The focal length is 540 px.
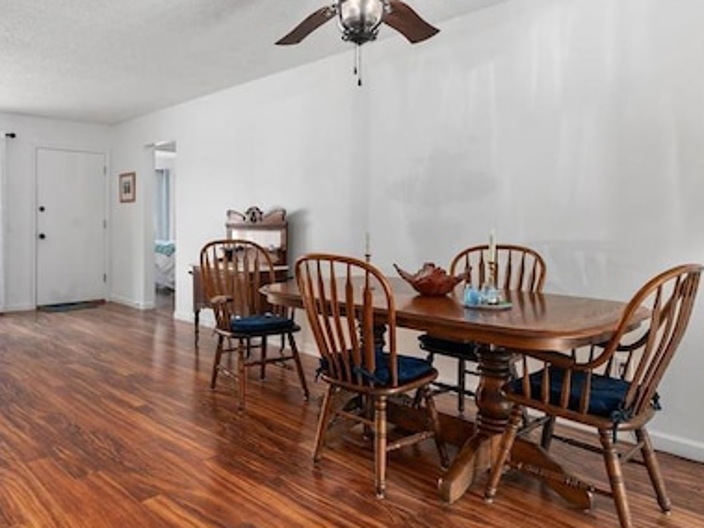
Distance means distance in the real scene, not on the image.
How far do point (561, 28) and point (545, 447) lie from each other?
2212 millimetres

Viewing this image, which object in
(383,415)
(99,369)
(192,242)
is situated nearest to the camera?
(383,415)

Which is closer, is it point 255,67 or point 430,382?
point 430,382

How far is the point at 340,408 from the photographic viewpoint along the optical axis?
3.28m

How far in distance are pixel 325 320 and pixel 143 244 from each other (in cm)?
472

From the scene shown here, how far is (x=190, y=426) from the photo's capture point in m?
2.91

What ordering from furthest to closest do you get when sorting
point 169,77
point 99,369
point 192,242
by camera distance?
point 192,242
point 169,77
point 99,369

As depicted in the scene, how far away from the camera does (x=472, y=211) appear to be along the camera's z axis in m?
3.59

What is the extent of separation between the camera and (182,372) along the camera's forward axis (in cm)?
388

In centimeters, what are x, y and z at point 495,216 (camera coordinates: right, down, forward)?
(85, -31, 351)

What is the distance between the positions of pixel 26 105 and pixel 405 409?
5.21 metres

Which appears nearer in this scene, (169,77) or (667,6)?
(667,6)

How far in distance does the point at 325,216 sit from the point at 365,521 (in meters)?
2.65

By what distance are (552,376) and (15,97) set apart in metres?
5.45

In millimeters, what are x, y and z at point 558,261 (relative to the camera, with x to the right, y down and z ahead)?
(1127, -34, 3310)

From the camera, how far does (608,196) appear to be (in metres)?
3.11

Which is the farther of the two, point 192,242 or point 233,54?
point 192,242

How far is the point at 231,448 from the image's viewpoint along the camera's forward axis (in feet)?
8.78

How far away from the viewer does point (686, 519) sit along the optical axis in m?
2.39

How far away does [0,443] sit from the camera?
254 cm

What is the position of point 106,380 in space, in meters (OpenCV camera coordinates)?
(-1.71, 0.81, 3.60)

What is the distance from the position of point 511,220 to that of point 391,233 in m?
0.88

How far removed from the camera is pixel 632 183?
303 centimetres
